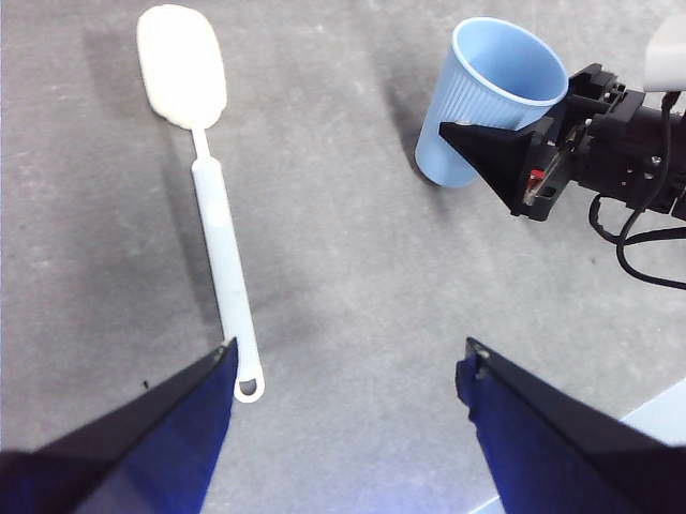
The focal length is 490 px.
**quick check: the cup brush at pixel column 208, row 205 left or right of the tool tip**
The cup brush at pixel column 208, row 205? left.

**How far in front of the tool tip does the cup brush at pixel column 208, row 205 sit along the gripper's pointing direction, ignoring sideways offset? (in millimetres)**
I'd say 214 mm.

